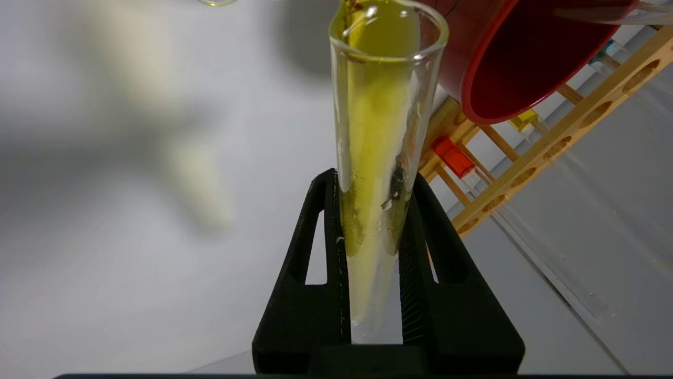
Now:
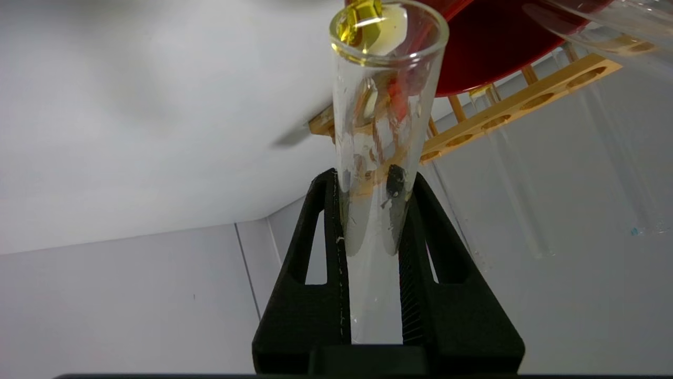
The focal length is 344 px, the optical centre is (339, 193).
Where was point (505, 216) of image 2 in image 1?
[598, 258]
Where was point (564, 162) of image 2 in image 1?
[643, 182]
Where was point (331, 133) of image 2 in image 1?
hidden
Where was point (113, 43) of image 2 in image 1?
[175, 158]
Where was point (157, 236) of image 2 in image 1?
[224, 362]
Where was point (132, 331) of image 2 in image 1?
out of view
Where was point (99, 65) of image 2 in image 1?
[164, 181]
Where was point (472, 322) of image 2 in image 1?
on the gripper
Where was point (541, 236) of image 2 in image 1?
[654, 271]
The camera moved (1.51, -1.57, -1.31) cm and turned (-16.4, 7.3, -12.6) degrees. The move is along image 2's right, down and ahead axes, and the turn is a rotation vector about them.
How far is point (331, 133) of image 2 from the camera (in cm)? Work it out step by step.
In image 1: hidden, so can't triangulate
Estimated depth ~ 36.2 cm
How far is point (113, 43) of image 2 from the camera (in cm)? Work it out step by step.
In image 1: (175, 158)
Lens distortion: small
Corrected for the turn = (175, 158) rotated by (16.4, -7.3, 12.6) degrees = (124, -2)
Parallax in y = -2 - 43 = -45 px
Pixels from centre = -2 - 193 = -195 px
Depth = (focal length * move down - pixels from centre * move ahead) / parallax = (344 * (-1.57) - (-195) * (-1.31)) / (-45) = (-540.08 - 255.45) / (-45) = -795.53 / (-45) = 17.7 cm
